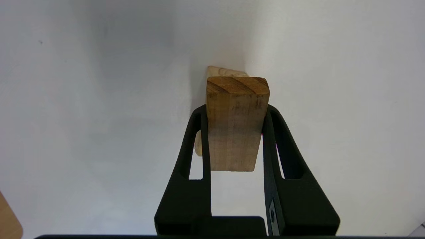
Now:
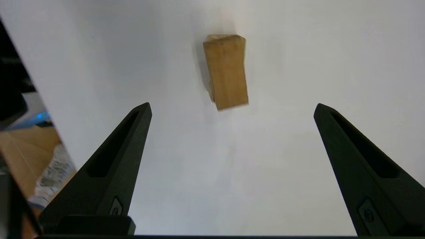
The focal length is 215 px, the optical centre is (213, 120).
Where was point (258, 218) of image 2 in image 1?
out of view
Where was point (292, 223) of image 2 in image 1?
out of view
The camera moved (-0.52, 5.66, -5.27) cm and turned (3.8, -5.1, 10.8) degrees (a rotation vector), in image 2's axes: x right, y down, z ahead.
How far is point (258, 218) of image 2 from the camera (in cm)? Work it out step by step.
In image 1: out of view, so can't triangulate
Depth ≈ 46.4 cm
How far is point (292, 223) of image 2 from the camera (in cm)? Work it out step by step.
In image 1: out of view, so can't triangulate
Depth ≈ 49.5 cm
